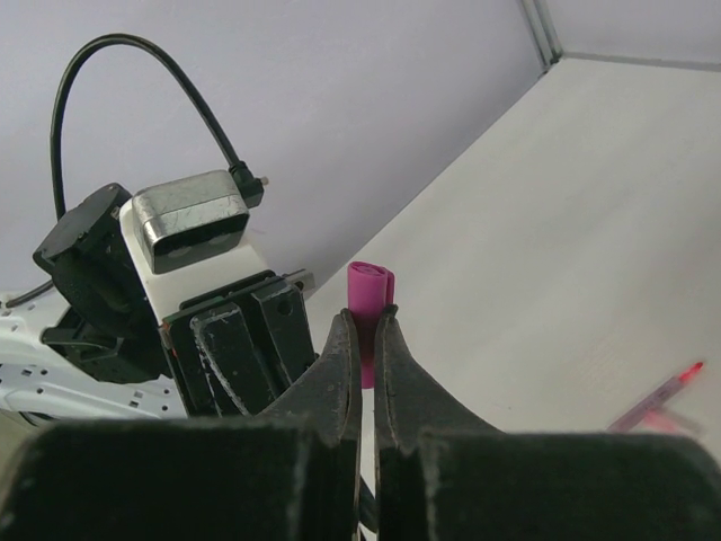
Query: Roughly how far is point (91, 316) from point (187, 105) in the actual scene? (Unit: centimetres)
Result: 45.5
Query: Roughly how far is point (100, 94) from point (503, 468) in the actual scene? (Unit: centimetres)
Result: 72.4
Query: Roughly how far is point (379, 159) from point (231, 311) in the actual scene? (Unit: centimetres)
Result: 64.5
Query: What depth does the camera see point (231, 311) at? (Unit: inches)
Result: 8.6
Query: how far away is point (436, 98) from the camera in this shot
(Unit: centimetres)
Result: 82.0
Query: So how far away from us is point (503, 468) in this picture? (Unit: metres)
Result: 0.031
